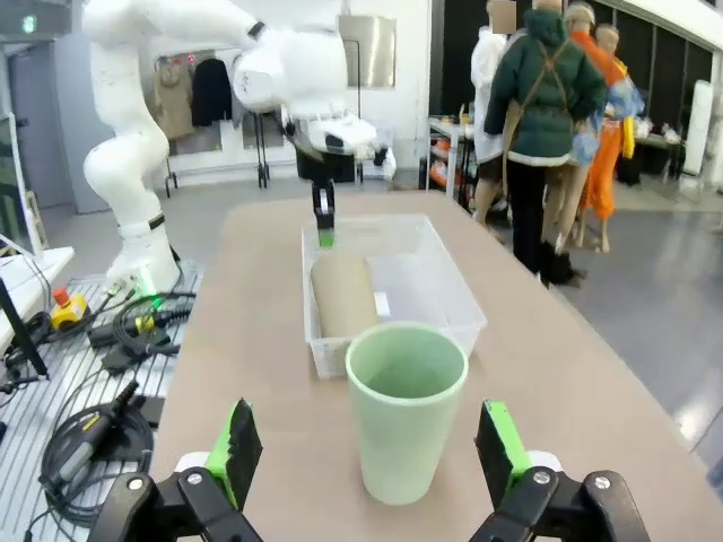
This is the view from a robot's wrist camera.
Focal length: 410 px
> Camera distance of the point at (177, 33) in m?
about 0.54 m
> Distance of the point at (585, 125) from the lens in m?
about 1.86 m
> Which is farther from the spot the photo was taken from, the point at (505, 22) or the point at (508, 405)?
the point at (505, 22)
> Tell me which of the point at (99, 313) and the point at (515, 81) is more distant from the lens.
the point at (515, 81)
> In three-dimensional space, how far apart are the point at (646, 133) and the point at (585, 125) in m?
about 3.19 m
